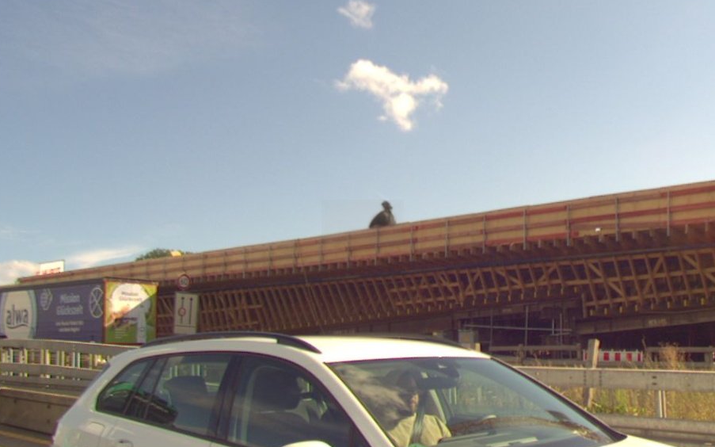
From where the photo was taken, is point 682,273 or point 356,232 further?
point 356,232

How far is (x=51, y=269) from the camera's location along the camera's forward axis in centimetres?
5421

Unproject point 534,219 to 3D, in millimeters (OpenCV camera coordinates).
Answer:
(6195, -183, 27300)

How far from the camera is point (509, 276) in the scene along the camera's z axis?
104ft

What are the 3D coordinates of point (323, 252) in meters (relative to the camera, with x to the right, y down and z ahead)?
(-1.42, 1.26, 35.17)

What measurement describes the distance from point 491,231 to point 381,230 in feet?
18.8

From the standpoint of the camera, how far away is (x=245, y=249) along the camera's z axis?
39.0 m

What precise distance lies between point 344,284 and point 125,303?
372 inches

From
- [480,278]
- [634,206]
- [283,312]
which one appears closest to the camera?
[634,206]

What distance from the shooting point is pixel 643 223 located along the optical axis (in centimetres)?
2410

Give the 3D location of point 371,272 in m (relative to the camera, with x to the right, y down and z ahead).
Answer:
(0.64, 2.01, 33.73)

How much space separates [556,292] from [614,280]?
7.59 ft

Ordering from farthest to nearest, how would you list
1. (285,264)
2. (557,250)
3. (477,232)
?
(285,264) → (477,232) → (557,250)

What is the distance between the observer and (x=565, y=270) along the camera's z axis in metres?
30.0

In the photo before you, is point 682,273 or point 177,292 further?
point 177,292

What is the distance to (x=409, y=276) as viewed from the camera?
109 feet

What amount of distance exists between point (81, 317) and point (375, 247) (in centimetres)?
1438

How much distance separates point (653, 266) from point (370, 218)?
1179 centimetres

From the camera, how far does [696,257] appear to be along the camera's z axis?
24.6 metres

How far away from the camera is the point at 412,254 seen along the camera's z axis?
31091mm

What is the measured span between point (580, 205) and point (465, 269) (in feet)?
21.4

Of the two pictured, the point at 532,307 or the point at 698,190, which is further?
the point at 532,307

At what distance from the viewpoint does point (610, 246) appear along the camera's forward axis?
25471 mm
